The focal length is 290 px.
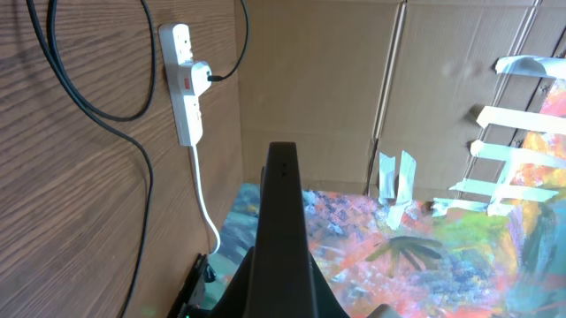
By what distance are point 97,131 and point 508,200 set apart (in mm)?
1173

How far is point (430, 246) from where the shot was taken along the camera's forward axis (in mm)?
1094

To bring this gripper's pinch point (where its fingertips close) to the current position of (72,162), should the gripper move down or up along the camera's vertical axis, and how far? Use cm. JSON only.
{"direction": "up", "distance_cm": 3.1}

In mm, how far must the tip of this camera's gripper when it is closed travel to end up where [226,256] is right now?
1194

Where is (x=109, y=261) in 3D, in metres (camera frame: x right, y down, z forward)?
(-0.224, 0.131, 0.365)

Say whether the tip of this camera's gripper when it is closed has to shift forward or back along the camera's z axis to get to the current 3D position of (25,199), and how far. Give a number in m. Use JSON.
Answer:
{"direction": "forward", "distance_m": 0.156}

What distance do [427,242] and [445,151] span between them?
0.389 metres

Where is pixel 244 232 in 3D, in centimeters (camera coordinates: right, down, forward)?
(-15.6, 29.1, 114.4)

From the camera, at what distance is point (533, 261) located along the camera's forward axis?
3.508ft

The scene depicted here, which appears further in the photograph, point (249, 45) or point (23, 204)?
point (249, 45)

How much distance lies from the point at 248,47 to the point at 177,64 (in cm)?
41.7

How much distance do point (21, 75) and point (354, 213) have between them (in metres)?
0.991

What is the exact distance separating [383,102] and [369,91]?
5.6 centimetres

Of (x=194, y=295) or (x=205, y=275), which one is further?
(x=205, y=275)

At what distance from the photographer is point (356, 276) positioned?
1.219m

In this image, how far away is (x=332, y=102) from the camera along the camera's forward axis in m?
0.871

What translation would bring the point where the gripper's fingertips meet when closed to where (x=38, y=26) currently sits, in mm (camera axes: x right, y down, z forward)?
(-205, -146, 144)

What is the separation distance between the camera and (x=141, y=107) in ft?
1.340

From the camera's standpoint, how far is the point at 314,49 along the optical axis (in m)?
0.807

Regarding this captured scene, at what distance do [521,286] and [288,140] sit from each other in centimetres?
110.8

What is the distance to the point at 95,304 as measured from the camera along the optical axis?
1.137ft

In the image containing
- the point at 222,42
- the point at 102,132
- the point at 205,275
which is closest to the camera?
the point at 102,132

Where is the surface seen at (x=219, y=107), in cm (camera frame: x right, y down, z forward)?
(-16.1, -13.2, 72.5)

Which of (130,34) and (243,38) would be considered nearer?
(130,34)

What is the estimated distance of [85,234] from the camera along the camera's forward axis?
1.056ft

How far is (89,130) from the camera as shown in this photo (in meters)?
0.317

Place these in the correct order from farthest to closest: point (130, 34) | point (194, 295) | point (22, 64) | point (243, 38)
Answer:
point (243, 38)
point (194, 295)
point (130, 34)
point (22, 64)
